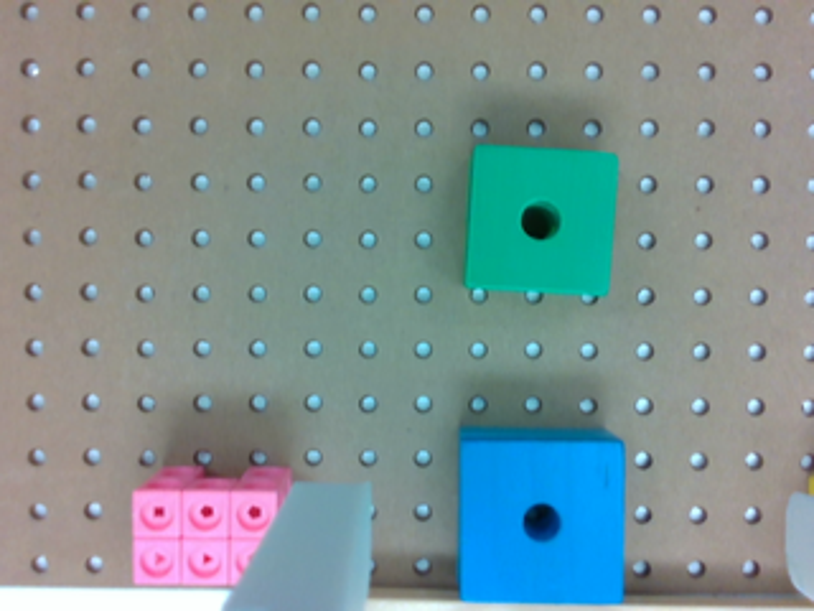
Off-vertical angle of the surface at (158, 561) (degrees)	87
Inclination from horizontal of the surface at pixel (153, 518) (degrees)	6
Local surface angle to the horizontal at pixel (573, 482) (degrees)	2
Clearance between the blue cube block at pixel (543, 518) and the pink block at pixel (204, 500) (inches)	3.7
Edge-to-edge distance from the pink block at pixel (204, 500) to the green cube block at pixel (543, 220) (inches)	5.1
